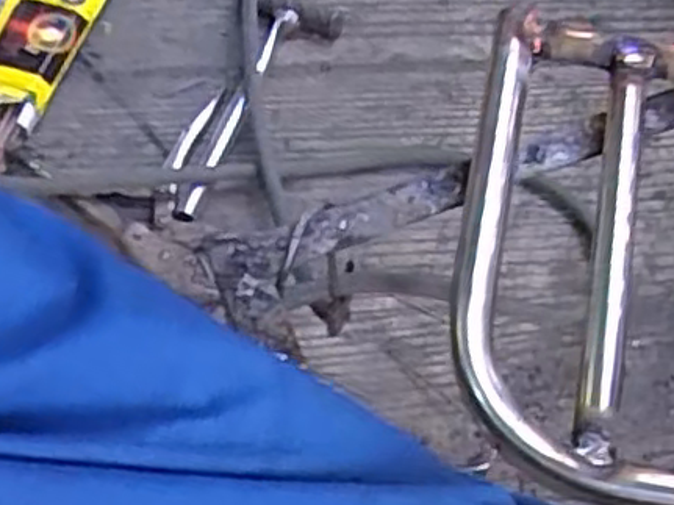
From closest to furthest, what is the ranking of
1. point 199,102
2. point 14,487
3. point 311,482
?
point 14,487
point 311,482
point 199,102

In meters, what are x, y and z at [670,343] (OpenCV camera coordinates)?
(0.258, 0.070, 0.737)

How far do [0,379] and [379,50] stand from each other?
729 mm

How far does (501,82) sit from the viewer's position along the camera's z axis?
475 millimetres

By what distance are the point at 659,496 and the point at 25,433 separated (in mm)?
254

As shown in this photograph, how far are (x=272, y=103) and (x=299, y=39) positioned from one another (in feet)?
0.248

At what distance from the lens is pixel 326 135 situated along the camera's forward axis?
86.7 cm

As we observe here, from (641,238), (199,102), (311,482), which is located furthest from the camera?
(199,102)

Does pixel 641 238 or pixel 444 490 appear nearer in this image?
pixel 444 490

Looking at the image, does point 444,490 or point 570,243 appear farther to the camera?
point 570,243

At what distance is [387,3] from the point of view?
950 millimetres

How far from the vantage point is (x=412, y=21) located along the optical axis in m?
0.937

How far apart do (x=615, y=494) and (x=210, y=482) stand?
203 millimetres

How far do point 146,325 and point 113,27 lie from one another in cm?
74.3

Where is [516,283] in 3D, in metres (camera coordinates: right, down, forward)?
(0.143, 0.025, 0.769)

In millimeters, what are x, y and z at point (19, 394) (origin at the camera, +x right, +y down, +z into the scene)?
(-73, 33, 235)

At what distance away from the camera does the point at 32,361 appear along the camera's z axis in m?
0.236

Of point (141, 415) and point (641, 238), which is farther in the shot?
point (641, 238)

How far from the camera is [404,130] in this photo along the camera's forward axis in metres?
0.861

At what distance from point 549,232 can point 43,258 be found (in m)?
0.601

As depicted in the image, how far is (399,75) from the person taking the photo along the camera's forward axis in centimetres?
90.2

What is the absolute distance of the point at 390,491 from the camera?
0.266 m

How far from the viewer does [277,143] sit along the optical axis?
86.4 centimetres
